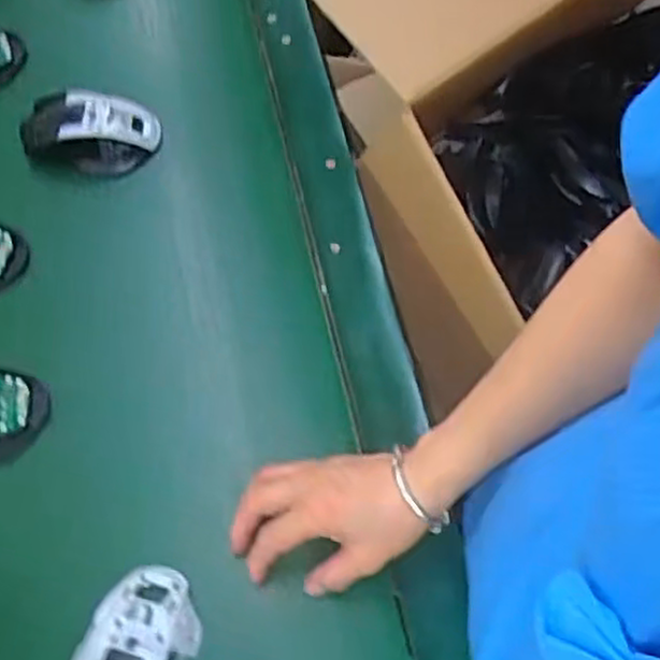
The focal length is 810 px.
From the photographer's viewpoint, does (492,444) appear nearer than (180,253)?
Yes

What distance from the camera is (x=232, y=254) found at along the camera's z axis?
0.739 metres

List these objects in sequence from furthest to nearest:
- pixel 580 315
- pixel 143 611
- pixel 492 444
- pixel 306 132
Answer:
pixel 306 132
pixel 143 611
pixel 492 444
pixel 580 315

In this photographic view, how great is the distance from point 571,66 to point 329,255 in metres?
0.321

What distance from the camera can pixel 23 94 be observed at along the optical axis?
765 mm

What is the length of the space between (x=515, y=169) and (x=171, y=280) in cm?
35.0

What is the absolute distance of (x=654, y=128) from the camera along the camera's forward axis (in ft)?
0.841

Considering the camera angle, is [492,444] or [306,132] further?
[306,132]

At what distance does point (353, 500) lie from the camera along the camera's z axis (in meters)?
0.494

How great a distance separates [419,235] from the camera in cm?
70.6

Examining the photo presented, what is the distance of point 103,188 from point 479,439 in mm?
432

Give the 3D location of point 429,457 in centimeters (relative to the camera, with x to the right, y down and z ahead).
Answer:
(6.1, 7.8, 49.1)

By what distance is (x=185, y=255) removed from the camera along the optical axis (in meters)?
0.744

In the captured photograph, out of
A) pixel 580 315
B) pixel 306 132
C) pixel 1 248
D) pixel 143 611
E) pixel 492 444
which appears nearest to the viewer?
pixel 580 315

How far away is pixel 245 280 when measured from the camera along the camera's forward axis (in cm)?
74.4

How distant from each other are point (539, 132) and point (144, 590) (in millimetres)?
557

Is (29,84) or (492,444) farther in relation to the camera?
(29,84)

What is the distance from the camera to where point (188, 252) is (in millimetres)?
743

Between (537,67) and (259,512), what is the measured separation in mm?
507

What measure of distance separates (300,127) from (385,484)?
36.6 cm

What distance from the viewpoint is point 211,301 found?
0.755m

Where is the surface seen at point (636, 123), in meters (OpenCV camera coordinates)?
(0.100, -0.067, 0.264)

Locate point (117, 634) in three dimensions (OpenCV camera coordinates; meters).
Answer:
(-0.132, 0.189, 0.502)
